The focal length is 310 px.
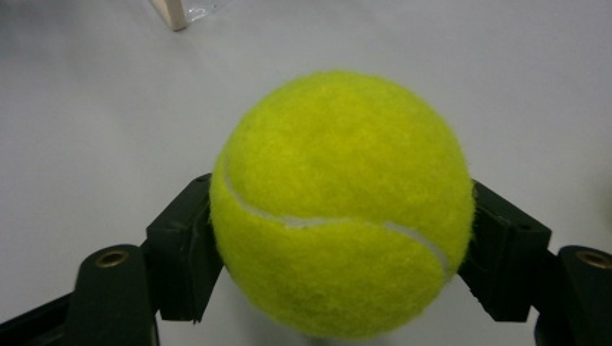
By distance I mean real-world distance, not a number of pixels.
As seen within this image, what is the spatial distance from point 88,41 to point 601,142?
0.334 m

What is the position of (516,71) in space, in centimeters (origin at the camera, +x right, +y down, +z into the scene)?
(14.3, -6.9, 21.2)

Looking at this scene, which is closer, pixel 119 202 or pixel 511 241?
pixel 511 241

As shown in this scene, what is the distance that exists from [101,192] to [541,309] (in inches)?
7.25

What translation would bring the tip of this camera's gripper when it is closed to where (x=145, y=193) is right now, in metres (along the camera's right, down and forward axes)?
(-0.092, 0.005, 0.050)

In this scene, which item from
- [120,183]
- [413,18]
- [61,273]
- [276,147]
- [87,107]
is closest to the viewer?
[276,147]

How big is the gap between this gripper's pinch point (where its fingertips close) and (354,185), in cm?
5.7

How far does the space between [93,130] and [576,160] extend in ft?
0.918

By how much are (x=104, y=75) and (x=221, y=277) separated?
152mm

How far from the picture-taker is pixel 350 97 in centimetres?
6.3

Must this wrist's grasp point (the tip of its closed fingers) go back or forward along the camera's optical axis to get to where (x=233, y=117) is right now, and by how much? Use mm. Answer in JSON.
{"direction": "forward", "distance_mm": 75}

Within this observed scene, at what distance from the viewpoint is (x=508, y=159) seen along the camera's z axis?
0.589 feet

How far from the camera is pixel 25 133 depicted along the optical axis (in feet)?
0.581

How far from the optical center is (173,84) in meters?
0.197

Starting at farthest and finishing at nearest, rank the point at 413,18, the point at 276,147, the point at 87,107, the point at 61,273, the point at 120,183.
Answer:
the point at 413,18 > the point at 87,107 > the point at 120,183 > the point at 61,273 > the point at 276,147

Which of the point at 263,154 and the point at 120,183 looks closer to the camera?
the point at 263,154

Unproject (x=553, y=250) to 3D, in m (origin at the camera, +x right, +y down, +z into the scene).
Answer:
(0.123, 0.039, 0.155)

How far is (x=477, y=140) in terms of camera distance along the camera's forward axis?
0.606 feet

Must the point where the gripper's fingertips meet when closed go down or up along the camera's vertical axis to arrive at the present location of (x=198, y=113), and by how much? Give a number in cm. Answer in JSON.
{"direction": "up", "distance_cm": 4.2}

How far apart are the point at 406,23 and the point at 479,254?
0.668 feet

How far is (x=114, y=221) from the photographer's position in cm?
15.5

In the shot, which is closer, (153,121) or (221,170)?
(221,170)

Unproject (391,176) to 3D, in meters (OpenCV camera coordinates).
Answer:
(0.015, 0.001, 0.056)

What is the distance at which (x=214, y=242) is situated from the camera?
0.081 meters

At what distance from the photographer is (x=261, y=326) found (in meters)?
0.136

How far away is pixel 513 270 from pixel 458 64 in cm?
18.3

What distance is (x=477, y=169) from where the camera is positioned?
176 mm
